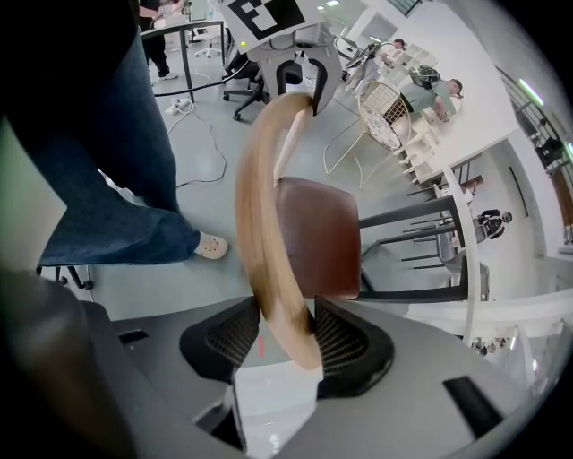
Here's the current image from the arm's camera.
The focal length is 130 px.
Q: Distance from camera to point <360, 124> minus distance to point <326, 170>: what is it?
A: 52.1 cm
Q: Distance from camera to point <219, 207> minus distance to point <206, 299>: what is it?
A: 13.2 cm
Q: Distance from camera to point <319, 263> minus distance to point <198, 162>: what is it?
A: -41.0 cm
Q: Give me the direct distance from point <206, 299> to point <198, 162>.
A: 85.6 cm
